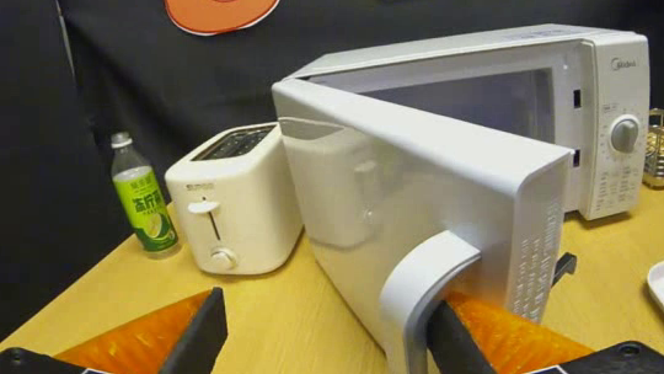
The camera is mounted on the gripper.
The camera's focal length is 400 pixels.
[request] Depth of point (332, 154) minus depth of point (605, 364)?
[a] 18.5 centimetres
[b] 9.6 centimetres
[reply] [a]
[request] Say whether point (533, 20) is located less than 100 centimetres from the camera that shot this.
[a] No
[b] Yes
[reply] [b]
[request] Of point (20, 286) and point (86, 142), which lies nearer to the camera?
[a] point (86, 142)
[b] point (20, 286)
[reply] [b]
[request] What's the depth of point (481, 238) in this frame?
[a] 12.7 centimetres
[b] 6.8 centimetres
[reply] [a]
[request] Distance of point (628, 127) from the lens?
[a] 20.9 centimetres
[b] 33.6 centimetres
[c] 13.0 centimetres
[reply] [b]
